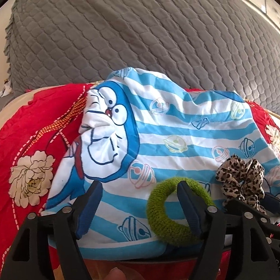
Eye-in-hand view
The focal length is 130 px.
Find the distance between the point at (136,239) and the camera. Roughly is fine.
approx. 9 centimeters

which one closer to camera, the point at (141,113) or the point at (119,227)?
the point at (119,227)

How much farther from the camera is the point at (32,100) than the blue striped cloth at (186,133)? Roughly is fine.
approx. 5 centimeters

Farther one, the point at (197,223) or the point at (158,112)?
the point at (158,112)

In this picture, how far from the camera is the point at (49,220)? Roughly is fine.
approx. 6 centimeters

